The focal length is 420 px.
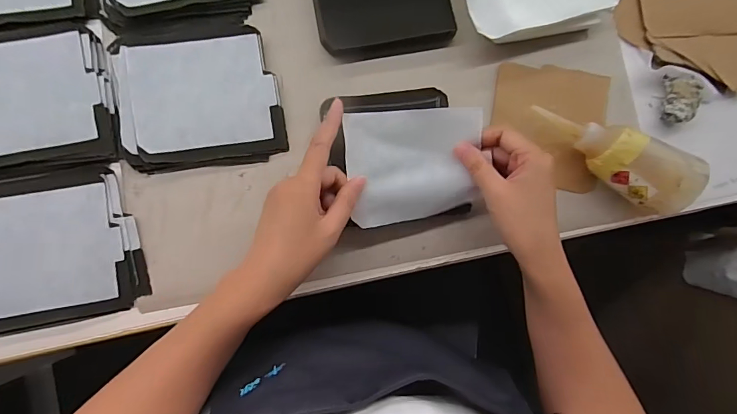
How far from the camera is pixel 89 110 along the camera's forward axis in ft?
1.300

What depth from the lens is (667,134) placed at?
1.541 ft

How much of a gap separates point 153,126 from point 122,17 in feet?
0.368

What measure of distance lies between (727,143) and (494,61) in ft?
0.906

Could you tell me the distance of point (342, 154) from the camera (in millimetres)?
377

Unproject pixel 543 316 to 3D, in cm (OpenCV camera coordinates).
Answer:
(15.6, 9.8, 37.3)

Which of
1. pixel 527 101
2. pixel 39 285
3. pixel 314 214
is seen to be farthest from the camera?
pixel 527 101

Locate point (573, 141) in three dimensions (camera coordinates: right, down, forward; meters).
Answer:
(0.214, -0.068, 0.436)

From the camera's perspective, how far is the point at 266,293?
0.329 m

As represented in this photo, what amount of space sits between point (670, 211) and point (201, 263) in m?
0.458

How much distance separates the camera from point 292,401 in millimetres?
270

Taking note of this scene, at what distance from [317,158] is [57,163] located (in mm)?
253

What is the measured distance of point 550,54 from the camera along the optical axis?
463 mm

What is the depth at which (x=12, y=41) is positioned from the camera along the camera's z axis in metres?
0.397

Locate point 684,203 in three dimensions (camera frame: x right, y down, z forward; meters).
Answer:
(0.305, -0.003, 0.403)

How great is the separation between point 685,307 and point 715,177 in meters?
0.194

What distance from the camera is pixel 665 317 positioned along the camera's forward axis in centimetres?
58.5

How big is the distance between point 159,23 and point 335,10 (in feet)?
0.572

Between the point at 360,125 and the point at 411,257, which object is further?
the point at 411,257

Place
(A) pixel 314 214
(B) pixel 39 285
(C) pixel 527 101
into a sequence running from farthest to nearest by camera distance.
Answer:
(C) pixel 527 101
(B) pixel 39 285
(A) pixel 314 214

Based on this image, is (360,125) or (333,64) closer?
(360,125)

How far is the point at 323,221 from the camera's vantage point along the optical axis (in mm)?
340
